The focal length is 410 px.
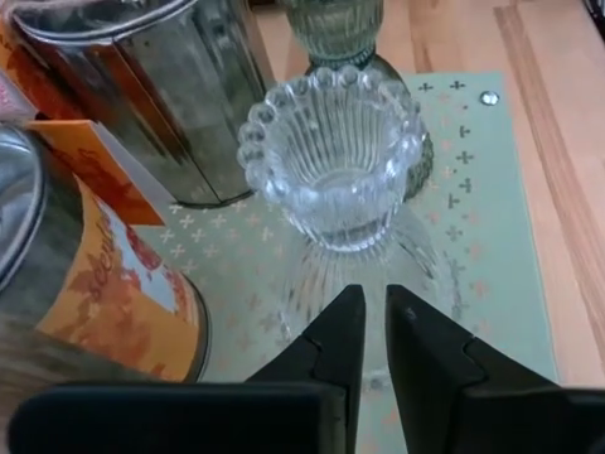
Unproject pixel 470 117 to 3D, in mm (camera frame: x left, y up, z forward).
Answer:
(-85, 55, 200)

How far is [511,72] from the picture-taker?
392 millimetres

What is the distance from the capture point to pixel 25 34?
13.3 centimetres

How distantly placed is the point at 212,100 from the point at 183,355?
0.090 m

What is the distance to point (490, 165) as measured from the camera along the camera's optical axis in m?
0.182

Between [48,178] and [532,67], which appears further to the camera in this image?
[532,67]

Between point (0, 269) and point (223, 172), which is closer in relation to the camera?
point (0, 269)

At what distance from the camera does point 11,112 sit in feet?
0.362

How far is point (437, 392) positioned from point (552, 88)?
0.409 metres

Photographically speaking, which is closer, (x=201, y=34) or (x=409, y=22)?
(x=201, y=34)

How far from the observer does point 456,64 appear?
41.3cm

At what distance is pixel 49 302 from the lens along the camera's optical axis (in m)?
0.090

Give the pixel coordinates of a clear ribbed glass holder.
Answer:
(337, 157)

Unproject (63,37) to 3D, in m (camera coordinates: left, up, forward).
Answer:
(0.071, 0.057, 0.127)

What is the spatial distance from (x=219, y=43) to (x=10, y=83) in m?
0.066

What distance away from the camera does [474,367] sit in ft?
0.200

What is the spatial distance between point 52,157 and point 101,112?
0.188ft

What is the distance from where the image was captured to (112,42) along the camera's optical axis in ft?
0.410
